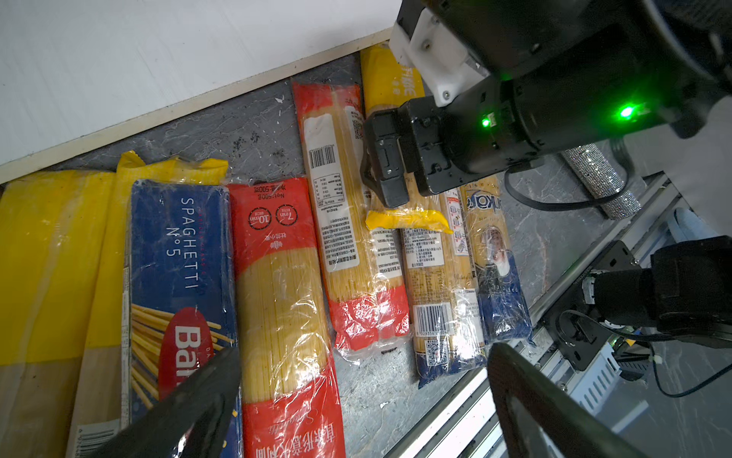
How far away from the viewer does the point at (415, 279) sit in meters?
Estimated at 0.276 m.
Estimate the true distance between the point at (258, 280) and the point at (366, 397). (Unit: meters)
approx 0.151 m
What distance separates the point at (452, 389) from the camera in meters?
About 0.277 m.
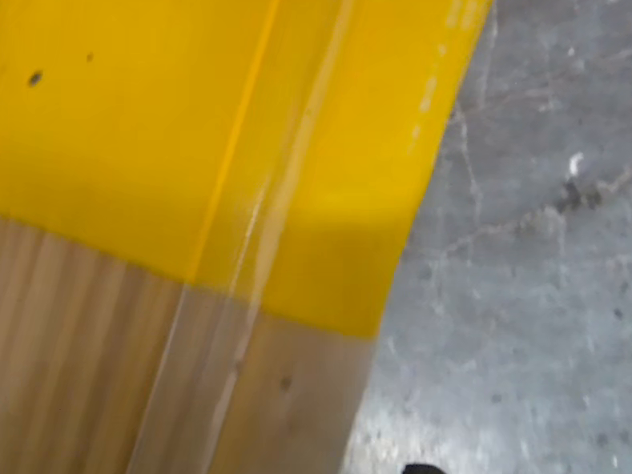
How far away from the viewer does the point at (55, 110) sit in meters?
Estimated at 0.068 m.
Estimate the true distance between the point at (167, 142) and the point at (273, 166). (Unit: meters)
approx 0.015 m
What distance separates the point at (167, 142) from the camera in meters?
About 0.073 m.
